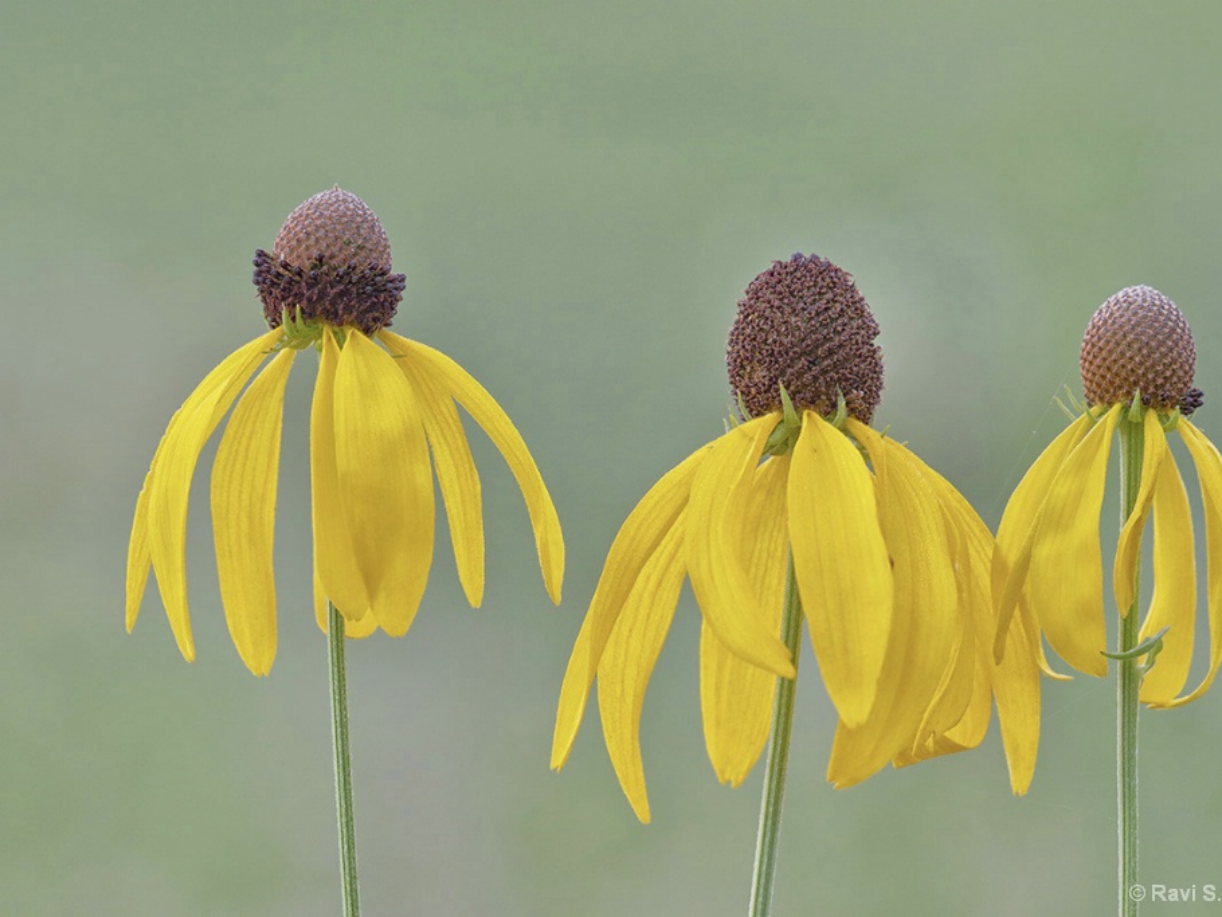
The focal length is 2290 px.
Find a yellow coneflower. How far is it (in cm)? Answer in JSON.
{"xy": [807, 556], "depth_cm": 24.0}
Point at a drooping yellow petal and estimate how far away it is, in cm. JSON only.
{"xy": [909, 615], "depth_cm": 24.2}
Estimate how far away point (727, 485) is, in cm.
24.6
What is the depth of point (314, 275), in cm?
26.4
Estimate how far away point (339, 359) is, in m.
0.254
